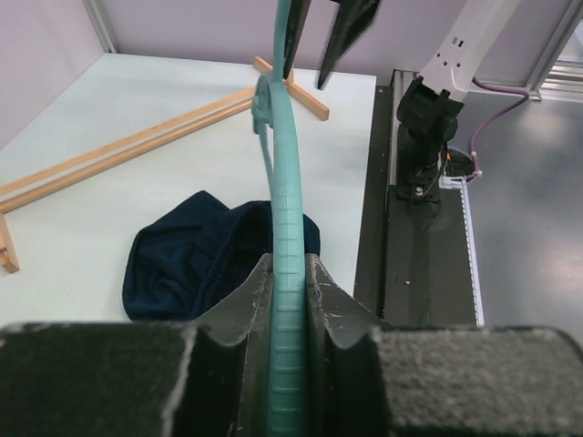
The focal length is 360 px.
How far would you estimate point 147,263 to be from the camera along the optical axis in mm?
498

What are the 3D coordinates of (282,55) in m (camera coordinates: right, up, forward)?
(-0.007, 0.104, 0.222)

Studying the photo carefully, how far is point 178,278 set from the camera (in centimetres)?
46.6

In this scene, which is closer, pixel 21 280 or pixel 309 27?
pixel 21 280

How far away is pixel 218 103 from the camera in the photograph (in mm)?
704

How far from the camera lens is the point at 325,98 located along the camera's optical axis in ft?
2.52

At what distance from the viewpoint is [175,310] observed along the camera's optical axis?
438 mm

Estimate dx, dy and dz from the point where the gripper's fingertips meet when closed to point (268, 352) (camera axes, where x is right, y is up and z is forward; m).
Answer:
(-0.005, -0.018, -0.052)

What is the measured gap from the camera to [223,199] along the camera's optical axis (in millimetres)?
593

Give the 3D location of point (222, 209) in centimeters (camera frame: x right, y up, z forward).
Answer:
(-11.5, 1.8, 57.1)

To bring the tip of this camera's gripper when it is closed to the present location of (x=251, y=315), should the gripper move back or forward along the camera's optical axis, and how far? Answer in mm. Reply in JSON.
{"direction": "back", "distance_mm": 64}

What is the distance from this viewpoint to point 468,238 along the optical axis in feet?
1.75

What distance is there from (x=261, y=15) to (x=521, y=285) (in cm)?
74.1

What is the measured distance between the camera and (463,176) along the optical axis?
612 millimetres

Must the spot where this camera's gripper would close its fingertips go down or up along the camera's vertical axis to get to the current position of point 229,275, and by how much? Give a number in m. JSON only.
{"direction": "down", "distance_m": 0.053}

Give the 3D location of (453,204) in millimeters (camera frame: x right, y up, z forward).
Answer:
(257, 27, 575)

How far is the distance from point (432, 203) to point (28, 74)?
824 mm

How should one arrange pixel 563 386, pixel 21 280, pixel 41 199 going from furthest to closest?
pixel 41 199 > pixel 21 280 > pixel 563 386

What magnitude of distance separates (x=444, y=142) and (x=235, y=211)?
0.34 m

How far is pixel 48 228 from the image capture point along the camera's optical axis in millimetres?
560

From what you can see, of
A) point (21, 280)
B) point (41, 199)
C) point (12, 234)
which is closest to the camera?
point (21, 280)

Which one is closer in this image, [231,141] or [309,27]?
[231,141]

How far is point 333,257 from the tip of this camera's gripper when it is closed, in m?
0.38

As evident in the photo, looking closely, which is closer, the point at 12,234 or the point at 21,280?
the point at 21,280

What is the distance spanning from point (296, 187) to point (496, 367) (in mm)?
111

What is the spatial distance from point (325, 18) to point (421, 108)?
38.5cm

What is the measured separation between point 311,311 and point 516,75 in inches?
36.26
